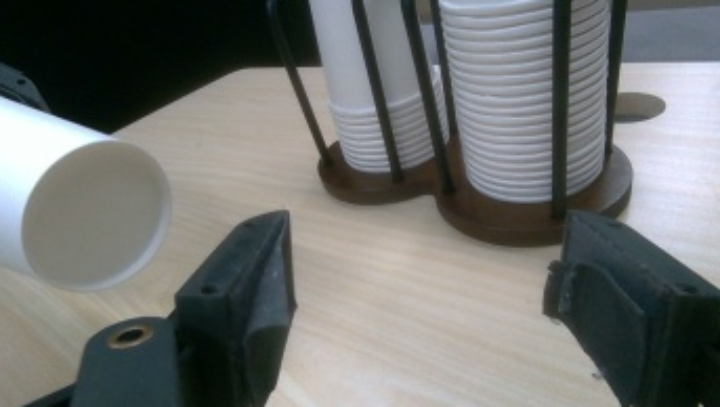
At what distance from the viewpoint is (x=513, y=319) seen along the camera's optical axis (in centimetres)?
18.8

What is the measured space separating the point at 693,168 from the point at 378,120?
0.178 m

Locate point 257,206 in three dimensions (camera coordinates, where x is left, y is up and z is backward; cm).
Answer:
(7.2, -0.2, -32.6)

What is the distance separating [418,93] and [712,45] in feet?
5.865

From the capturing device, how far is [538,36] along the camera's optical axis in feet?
0.605

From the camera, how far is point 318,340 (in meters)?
0.209

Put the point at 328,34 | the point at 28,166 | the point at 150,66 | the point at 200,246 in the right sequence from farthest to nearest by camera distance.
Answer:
the point at 150,66 > the point at 200,246 > the point at 328,34 > the point at 28,166

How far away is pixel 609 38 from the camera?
0.697 feet

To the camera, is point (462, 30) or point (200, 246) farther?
point (200, 246)

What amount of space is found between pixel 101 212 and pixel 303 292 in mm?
108

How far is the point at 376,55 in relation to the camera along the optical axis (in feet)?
0.835

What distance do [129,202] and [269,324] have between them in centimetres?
11.4

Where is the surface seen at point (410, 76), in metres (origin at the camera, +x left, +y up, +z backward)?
(-0.030, 0.074, -0.266)

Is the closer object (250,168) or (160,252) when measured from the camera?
(160,252)

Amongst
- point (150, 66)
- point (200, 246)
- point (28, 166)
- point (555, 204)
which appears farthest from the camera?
point (150, 66)

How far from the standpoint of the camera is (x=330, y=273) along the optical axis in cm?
24.6

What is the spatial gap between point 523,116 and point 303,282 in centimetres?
13.9

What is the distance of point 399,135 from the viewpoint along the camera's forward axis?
0.914 ft

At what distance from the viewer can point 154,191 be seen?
17.6cm

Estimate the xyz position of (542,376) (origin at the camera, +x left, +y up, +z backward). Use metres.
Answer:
(-0.068, -0.064, -0.164)

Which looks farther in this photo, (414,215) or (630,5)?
(630,5)

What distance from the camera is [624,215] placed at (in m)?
0.225

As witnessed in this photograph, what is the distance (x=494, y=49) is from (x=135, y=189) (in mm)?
153
